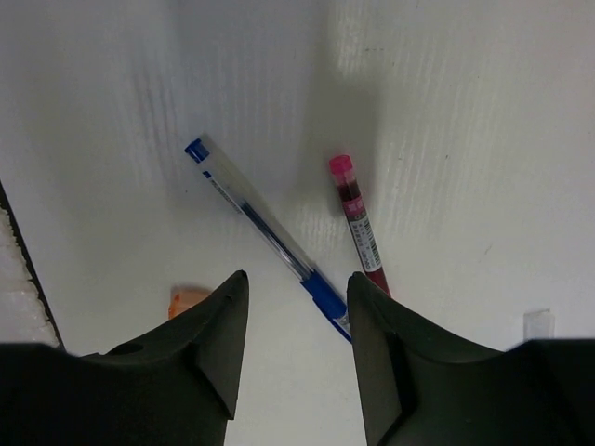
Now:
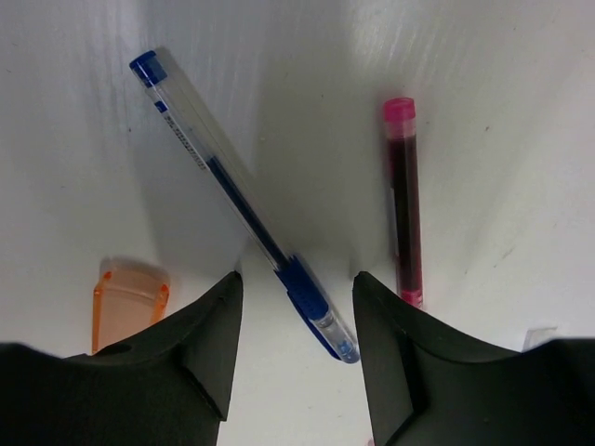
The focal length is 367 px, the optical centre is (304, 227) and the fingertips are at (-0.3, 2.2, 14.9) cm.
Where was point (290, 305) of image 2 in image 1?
[316, 308]
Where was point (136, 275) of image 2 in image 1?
[197, 296]
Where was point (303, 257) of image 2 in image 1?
[321, 270]
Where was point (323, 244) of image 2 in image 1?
[334, 258]
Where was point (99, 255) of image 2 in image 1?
[170, 282]
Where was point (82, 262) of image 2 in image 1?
[158, 289]
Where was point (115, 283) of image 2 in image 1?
[183, 303]
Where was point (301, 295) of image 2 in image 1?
[323, 300]
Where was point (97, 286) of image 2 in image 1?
[170, 306]
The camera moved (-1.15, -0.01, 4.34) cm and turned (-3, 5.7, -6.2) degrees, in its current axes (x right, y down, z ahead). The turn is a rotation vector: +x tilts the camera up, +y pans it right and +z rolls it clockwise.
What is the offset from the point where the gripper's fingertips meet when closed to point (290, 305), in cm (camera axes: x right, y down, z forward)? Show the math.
Match in image 1: (316, 308)
Lens distortion: small
With the camera's turn undone = (316, 308) rotated by (3, -5.7, 6.2) degrees = (272, 287)
Parallax in x = 272 − 290 = -18 px
Pixels from centre = 272 − 304 = -32 px
Depth = (focal length × move right − pixels from centre × move ahead) / parallax = (367 × (-1.15) − (-32) × 4.34) / (-18) = (-422.05 − (-138.88)) / (-18) = -283.17 / (-18) = 15.7 cm
Right of the camera = (x − centre x) × depth / focal length = (290 − 304) × 15.7 / 367 = -0.6 cm
Down from the camera = (y − centre y) × depth / focal length = (305 − 227) × 15.7 / 367 = 3.3 cm
Offset = (right, down, depth) − fingertips = (-0.6, 3.3, 15.7) − (-0.3, 2.2, 14.9) = (-0.3, 1.1, 0.8) cm
Between the fingers? maybe
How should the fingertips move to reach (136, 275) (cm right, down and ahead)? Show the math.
Match in image 1: (197, 296)
Lens distortion: small, but the shift is too small to rely on once the turn is undone
Depth ≈ 14.4 cm
Right of the camera = (x − centre x) × depth / focal length = (136 − 304) × 14.4 / 367 = -6.6 cm
Down from the camera = (y − centre y) × depth / focal length = (275 − 227) × 14.4 / 367 = 1.9 cm
Offset = (right, down, depth) − fingertips = (-6.6, 1.9, 14.4) − (-0.3, 2.2, 14.9) = (-6.3, -0.3, -0.5) cm
Between the fingers? no
